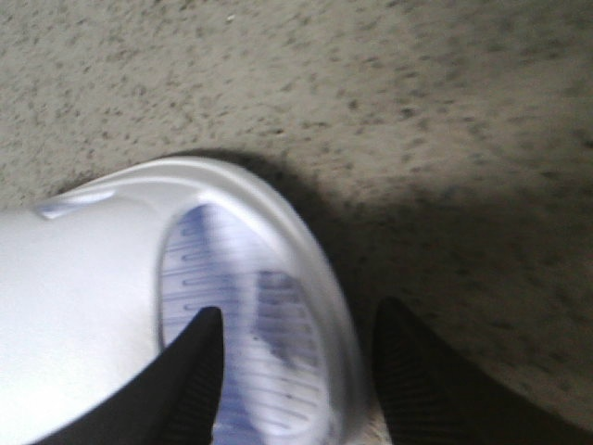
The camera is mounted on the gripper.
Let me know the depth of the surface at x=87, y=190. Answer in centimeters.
16.2 cm
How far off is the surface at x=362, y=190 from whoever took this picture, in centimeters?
13.6 cm
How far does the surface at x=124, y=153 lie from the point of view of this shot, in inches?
7.1 in
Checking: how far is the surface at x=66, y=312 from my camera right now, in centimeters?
14.5 cm
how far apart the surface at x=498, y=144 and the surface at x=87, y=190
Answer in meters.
0.134 m
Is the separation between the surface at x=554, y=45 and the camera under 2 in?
no
